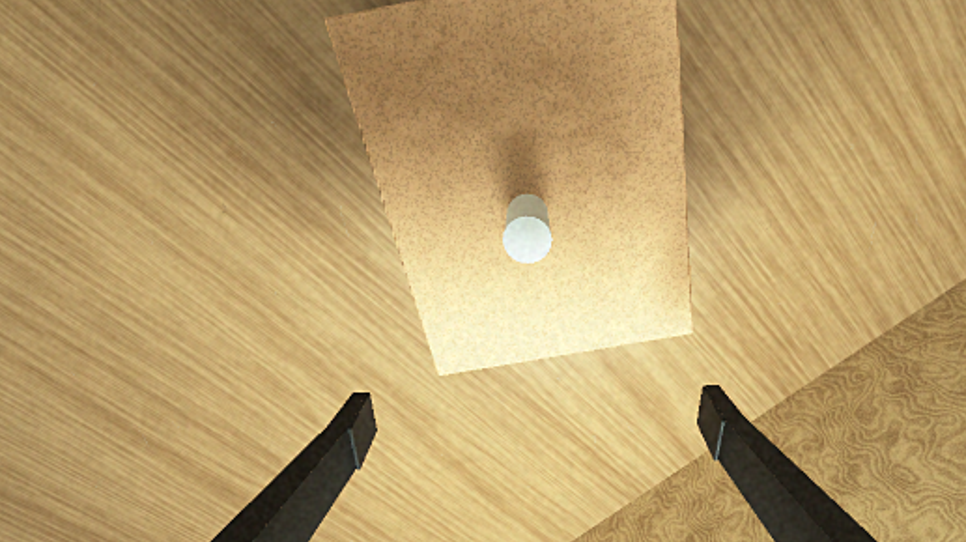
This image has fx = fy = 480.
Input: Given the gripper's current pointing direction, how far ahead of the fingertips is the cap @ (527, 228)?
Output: Still 1.7 centimeters.
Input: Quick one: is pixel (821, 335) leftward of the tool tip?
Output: No.
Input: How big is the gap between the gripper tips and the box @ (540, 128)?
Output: About 9.3 centimeters from the box @ (540, 128).
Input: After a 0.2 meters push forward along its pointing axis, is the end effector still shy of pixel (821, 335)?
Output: No.
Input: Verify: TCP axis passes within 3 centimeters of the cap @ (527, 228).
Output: No.
